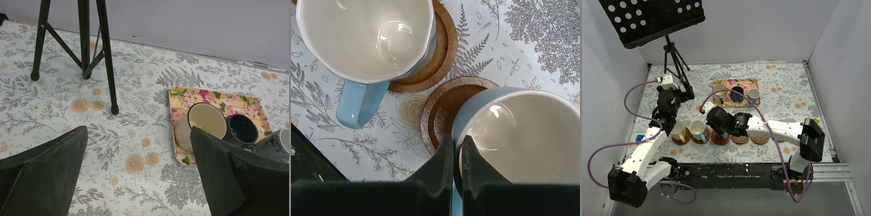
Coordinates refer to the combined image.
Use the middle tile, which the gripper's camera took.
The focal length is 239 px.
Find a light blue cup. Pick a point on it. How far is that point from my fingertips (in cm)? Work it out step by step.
Where the fingertips would meet: at (459, 141), depth ≈ 14.9 cm
Light blue cup: at (364, 17), depth ≈ 21.1 cm
Forward = object depth − fingertip depth = 21.1 − 14.9 = 6.2 cm
Right of the fingertips ≈ -8.5 cm
Down from the fingertips ≈ -10.2 cm
Straight-line distance = √(forward² + right² + down²) = √(6.2² + (-8.5)² + (-10.2)²) = 14.7 cm
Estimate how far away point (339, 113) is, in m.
0.16
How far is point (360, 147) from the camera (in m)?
0.27
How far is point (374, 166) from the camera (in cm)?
27.6
